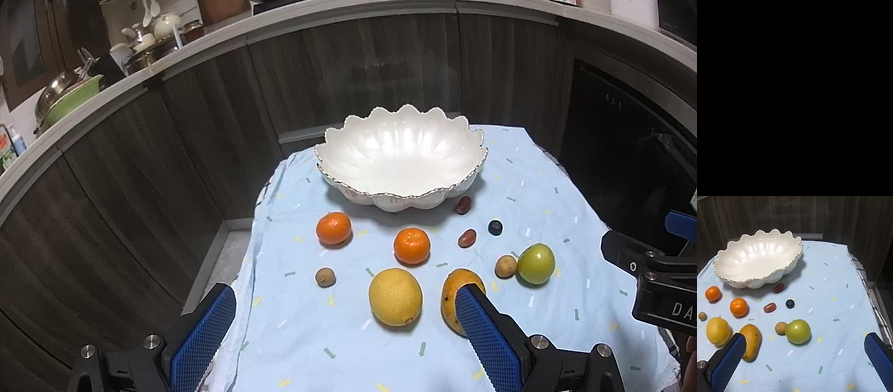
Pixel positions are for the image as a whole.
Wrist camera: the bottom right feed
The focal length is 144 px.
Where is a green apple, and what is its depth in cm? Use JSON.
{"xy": [798, 331], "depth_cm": 24.8}
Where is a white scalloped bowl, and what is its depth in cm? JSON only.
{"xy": [758, 261], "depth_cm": 46.5}
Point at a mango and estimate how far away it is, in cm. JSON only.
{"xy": [750, 342], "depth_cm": 24.2}
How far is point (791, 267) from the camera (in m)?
0.365
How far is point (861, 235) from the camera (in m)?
0.709
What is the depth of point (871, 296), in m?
0.919
